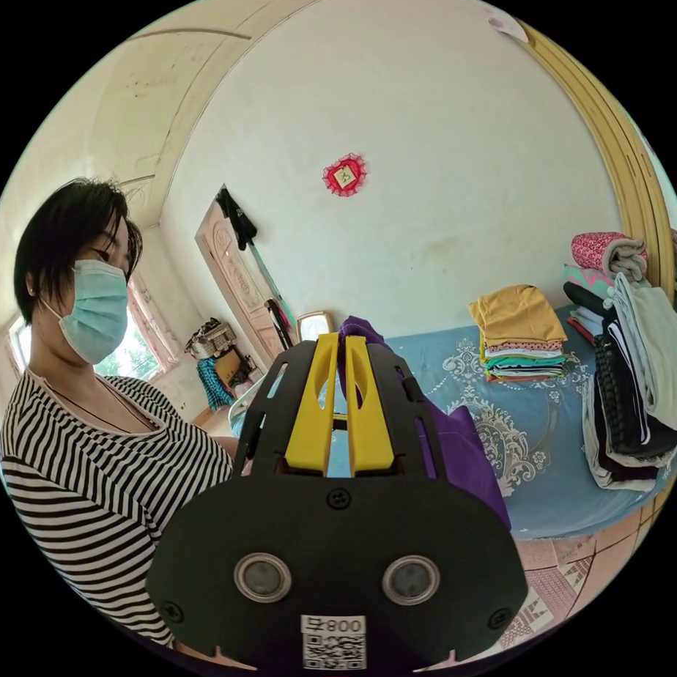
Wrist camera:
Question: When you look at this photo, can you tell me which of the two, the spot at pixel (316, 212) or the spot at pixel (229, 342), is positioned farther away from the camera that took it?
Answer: spot at pixel (229, 342)

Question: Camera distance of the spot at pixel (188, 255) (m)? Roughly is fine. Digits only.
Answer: 2.2

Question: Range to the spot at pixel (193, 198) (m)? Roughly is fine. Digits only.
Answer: 1.6

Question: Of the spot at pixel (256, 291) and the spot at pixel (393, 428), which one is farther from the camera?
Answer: spot at pixel (256, 291)

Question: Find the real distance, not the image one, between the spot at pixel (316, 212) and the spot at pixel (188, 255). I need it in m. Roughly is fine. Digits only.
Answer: 2.1

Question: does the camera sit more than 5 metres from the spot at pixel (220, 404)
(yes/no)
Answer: No.

